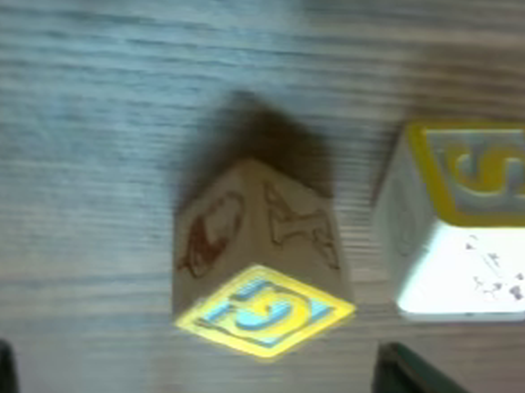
If a cloth is pulled across the picture starting from the left edge, which gets covered first: the yellow-faced block seen at (262, 293) or the cream number block seen at (481, 225)?
A: the yellow-faced block B: the cream number block
A: the yellow-faced block
If a caption for this image read 'the cream number block seen at (481, 225) is on the right, the yellow-faced block seen at (262, 293) is on the left', would the caption contain an error?
A: no B: yes
A: no
Trimming the image upward from its lower edge, which of the yellow-faced block seen at (262, 293) or the cream number block seen at (481, 225) is the first to be trimmed off?
A: the yellow-faced block B: the cream number block
A: the yellow-faced block
